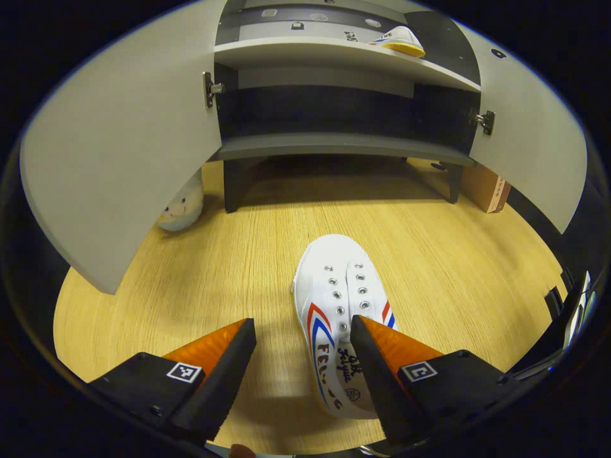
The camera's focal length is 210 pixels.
1. Looking at this photo, what's the depth of the spot at (439, 146)? Give it in millimetres.
About 313 mm
2. Which one's further back, the spot at (140, 275) or the spot at (182, 233)?
The spot at (182, 233)
3. depth of the spot at (144, 252)
Give it in millimetres.
About 256 mm
4. How far apart, point to point, are the spot at (182, 233) and the spot at (196, 230)? Give it in millimetres.
About 27 mm
5. At what distance from the camera does the spot at (452, 338) appear? Give it in millimetres.
About 155 mm
6. Need depth of the spot at (196, 230) from the camera. Give it in millimetres.
About 304 mm
7. Tell me the distance from the camera to the spot at (293, 220). Give it in millimetres.
About 324 mm
8. Distance of the spot at (144, 252) relative to the spot at (140, 275)? Give it in millimetres.
About 51 mm
